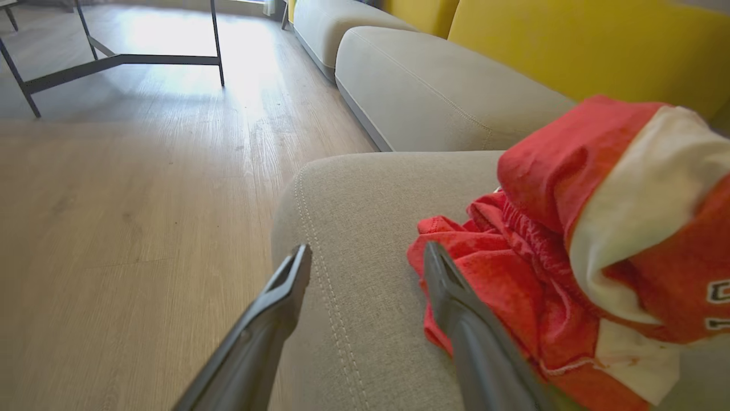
depth to the surface at column 86, row 174 (cm): 75.3
line length the surface at column 248, row 204 to the seat @ column 354, row 319 (cm): 65.1
the seat @ column 354, row 319 or the surface at column 194, row 158 in front: seat @ column 354, row 319
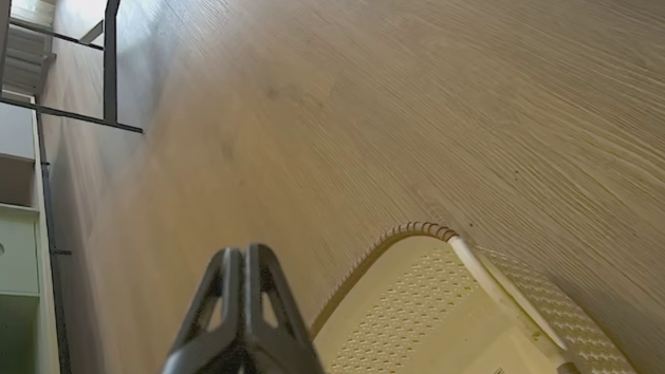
depth to the surface at column 45, row 315 (cm): 145.5
line length the surface at column 656, row 359 to the surface at column 45, row 315 (cm): 151.5
the surface at column 100, row 144 or the surface at column 656, row 359 in front: surface at column 656, row 359
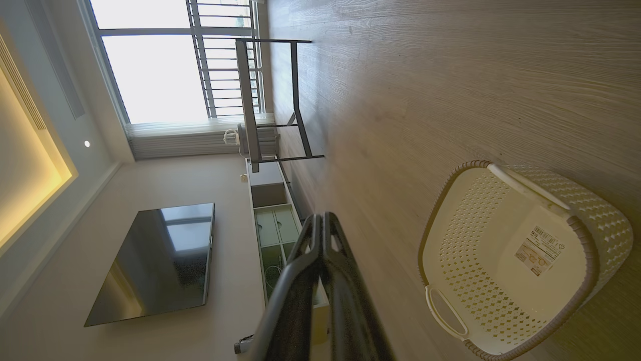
depth to the dark-framed table @ column 270, row 101 (cm): 338.5
line length the dark-framed table @ column 270, row 101 to the surface at column 562, row 165 (cm): 335.6
the surface at column 64, row 51 or the surface at column 562, row 165 in front: surface at column 562, row 165
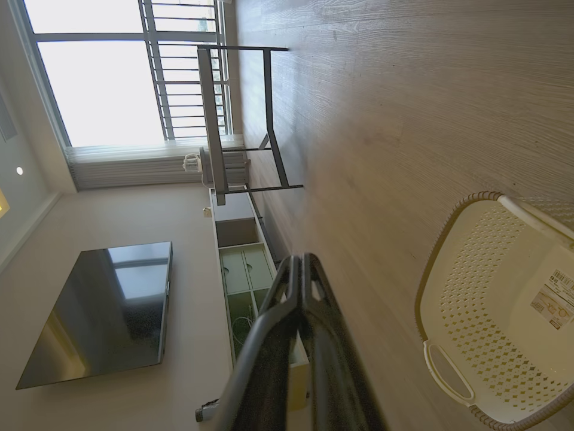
depth to the surface at column 52, row 23 (cm): 275.9
line length the surface at column 12, row 122 to the surface at column 472, row 63 (cm): 378.9
the surface at column 121, row 398 or the surface at column 472, row 63 in front: surface at column 472, row 63
